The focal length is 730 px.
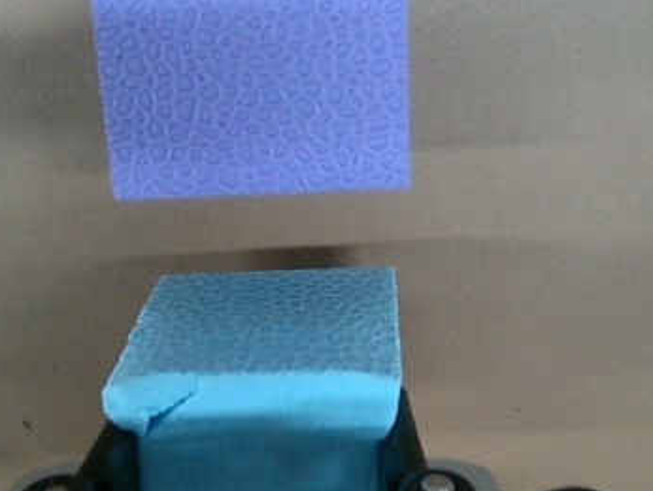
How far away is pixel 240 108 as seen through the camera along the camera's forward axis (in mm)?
133

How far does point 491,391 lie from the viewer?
22.6 centimetres

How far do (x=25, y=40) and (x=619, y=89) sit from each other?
0.521 ft

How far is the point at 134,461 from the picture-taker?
0.466 ft

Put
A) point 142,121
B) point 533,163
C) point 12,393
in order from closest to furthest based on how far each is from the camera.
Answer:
point 142,121 < point 533,163 < point 12,393

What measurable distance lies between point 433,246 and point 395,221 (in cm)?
1.3

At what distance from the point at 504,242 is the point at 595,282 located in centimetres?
2.9

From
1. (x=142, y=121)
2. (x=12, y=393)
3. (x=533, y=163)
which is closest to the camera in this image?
(x=142, y=121)

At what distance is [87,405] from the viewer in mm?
227

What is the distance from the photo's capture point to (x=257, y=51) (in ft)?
0.421

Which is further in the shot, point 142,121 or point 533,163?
point 533,163

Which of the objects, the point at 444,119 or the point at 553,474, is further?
the point at 553,474

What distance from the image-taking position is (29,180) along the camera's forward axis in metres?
0.201

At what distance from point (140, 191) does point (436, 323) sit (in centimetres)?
10.8

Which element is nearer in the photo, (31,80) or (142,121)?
(142,121)

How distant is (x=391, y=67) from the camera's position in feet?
0.428

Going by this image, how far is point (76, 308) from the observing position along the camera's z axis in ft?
0.706

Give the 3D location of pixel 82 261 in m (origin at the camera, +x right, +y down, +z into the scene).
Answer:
(-0.070, 0.004, 0.210)

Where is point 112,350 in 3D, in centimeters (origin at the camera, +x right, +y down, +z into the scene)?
(-6.4, 3.1, 22.0)

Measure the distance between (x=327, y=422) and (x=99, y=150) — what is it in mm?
103

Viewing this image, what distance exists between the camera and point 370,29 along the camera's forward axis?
127 millimetres

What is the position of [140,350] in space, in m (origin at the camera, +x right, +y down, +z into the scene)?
(-0.037, 0.021, 0.149)

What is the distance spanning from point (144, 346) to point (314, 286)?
44 millimetres
